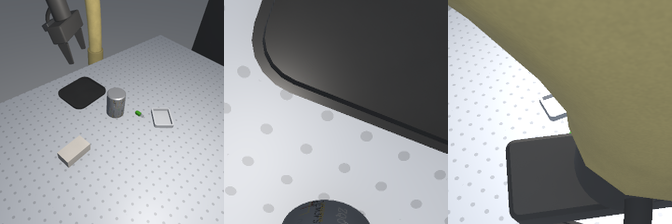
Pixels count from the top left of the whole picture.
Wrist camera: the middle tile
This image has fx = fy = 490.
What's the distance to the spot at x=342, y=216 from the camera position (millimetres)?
355mm, roughly.

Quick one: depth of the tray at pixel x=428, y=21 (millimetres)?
That's 301mm.

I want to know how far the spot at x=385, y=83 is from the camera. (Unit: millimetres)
It's about 323mm away.

